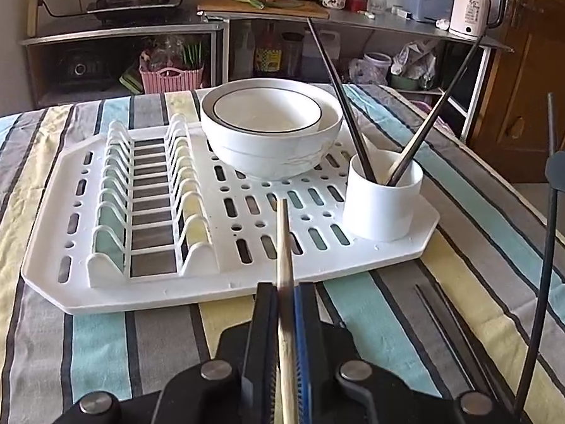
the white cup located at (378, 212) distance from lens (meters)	0.334
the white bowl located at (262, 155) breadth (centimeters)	13.7
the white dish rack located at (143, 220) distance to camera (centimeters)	35.5
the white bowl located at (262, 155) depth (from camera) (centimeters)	37.0
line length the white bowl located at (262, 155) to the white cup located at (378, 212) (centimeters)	12.2
